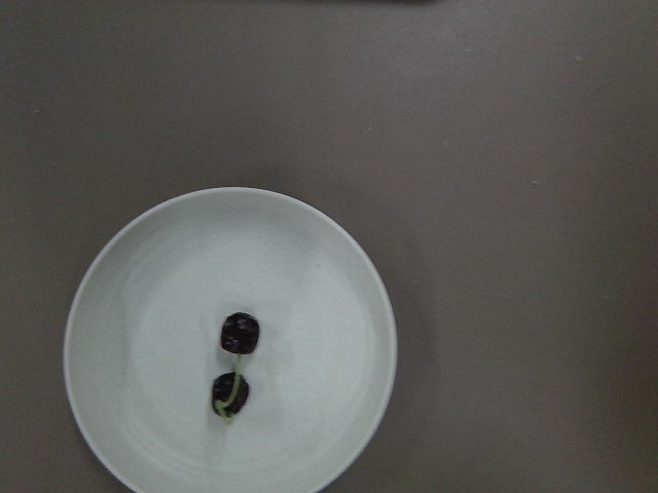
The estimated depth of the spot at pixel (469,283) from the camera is 12.4 inches.
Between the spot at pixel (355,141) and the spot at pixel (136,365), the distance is 8.0 inches.
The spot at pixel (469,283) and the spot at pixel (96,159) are 10.3 inches apart.
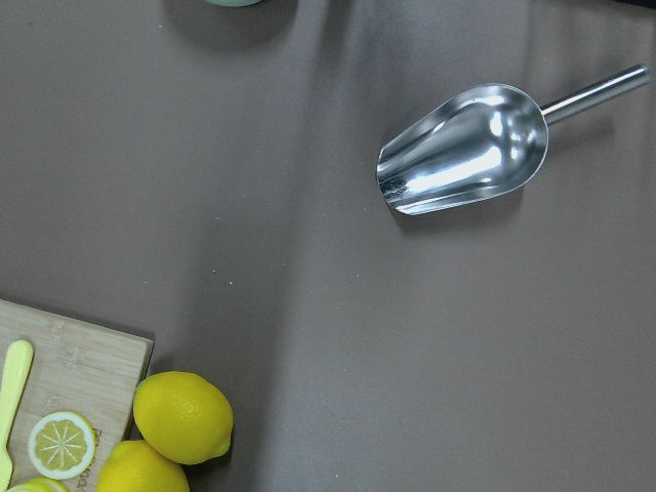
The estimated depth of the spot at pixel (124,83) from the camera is 18.1 inches.
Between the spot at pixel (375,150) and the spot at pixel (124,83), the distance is 9.9 inches.
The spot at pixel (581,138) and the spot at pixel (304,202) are 10.5 inches apart.
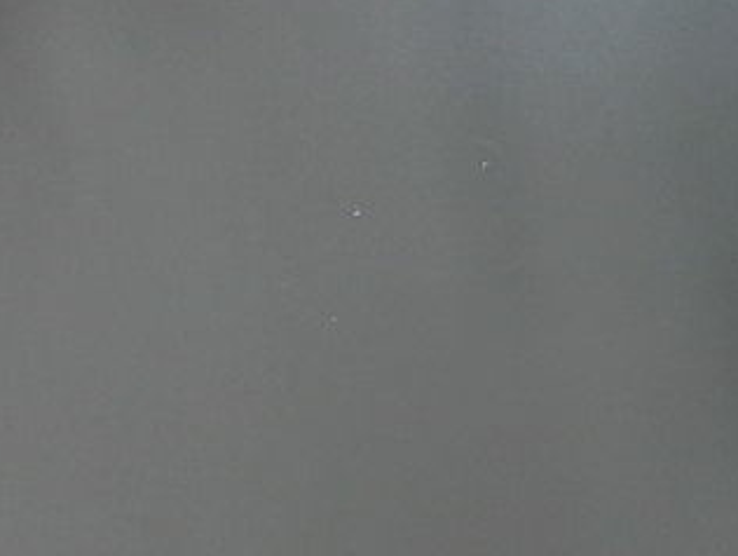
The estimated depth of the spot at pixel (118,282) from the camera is 14.4 inches.
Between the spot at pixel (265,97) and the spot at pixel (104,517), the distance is 6.0 inches.
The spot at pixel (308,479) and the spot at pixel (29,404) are 3.6 inches apart.
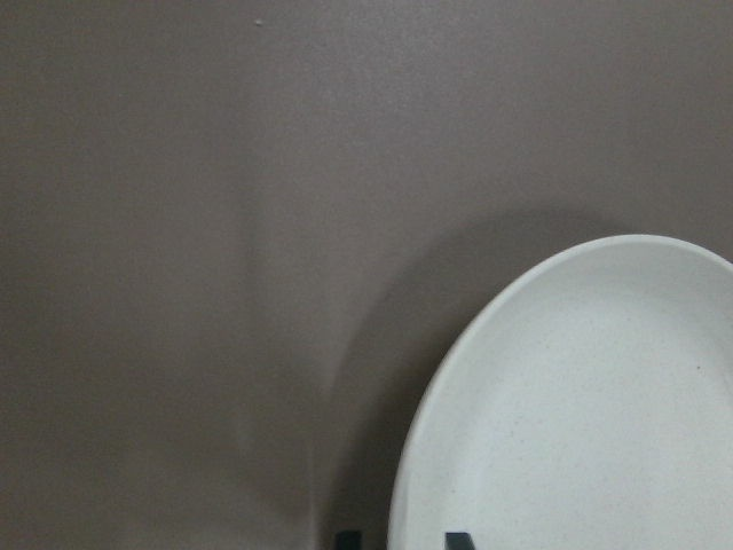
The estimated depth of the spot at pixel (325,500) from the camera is 6.7 inches.
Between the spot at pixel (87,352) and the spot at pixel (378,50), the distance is 5.3 inches.
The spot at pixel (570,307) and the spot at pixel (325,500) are 4.3 inches apart.
